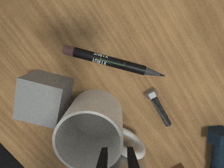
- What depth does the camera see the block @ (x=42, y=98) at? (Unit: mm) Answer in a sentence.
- The estimated depth of the block @ (x=42, y=98) from the camera is 199 mm.
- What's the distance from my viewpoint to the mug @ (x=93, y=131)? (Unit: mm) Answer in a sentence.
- The mug @ (x=93, y=131) appears at a camera distance of 263 mm.
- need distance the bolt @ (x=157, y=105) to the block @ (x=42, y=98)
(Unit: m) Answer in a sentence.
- The Euclidean distance from the bolt @ (x=157, y=105) to the block @ (x=42, y=98) measures 0.151 m.
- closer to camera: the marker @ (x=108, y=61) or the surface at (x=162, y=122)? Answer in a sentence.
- Between the marker @ (x=108, y=61) and the surface at (x=162, y=122), the one more in the foreground is the marker @ (x=108, y=61).
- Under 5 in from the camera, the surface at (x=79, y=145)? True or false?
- false
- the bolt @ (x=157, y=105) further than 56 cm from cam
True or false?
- false
